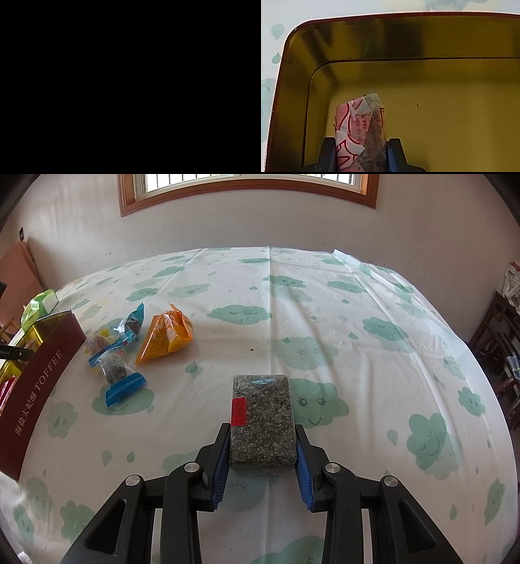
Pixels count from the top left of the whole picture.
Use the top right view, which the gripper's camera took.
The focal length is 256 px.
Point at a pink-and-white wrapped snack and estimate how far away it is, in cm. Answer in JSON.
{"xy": [362, 151], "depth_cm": 10.1}
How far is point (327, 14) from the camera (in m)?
0.188
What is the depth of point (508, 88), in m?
0.148
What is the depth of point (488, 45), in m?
0.140
